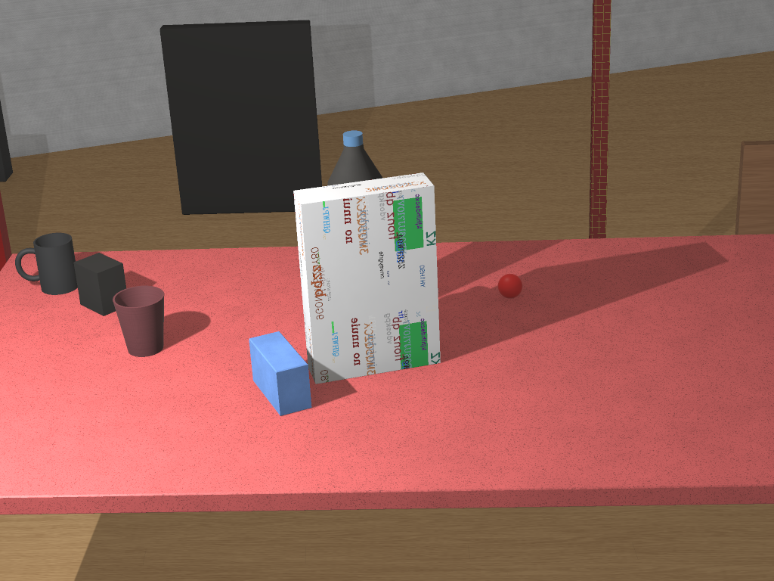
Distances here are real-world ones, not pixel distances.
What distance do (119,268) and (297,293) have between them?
29.8 cm

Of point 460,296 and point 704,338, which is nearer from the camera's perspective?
point 704,338

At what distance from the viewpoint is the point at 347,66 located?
5644 millimetres

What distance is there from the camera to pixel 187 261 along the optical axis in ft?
8.14

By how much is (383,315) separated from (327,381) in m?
0.13

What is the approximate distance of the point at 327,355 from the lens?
2037 millimetres

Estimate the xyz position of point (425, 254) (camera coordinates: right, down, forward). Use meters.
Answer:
(0.056, -0.052, 2.009)

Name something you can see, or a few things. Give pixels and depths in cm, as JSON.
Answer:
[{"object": "block", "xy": [99, 282], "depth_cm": 226.8}, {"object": "ball", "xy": [509, 286], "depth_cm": 225.6}]

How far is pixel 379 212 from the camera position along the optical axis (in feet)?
6.44

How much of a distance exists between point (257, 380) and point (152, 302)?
0.824 feet

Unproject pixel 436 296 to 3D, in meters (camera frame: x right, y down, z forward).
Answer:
(0.073, 0.010, 2.043)

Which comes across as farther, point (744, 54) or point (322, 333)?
point (744, 54)

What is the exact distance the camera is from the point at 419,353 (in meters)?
2.08

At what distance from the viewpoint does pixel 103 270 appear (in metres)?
2.27

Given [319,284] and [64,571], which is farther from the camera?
[64,571]

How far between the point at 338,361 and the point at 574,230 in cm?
255.6

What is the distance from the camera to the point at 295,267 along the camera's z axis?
2434mm

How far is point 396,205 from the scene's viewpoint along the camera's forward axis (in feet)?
6.45
